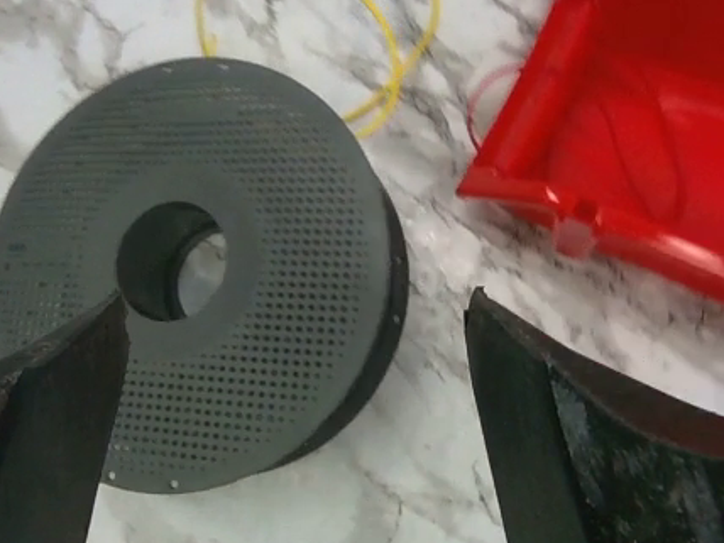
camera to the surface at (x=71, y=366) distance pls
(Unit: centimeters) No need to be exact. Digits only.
11
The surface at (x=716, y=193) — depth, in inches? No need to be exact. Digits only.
12
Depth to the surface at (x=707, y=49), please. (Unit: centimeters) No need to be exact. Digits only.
30
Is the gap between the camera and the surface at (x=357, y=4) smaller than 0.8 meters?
Yes
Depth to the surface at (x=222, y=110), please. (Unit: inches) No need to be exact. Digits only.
12
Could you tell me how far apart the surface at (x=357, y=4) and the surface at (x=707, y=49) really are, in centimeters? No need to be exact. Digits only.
18
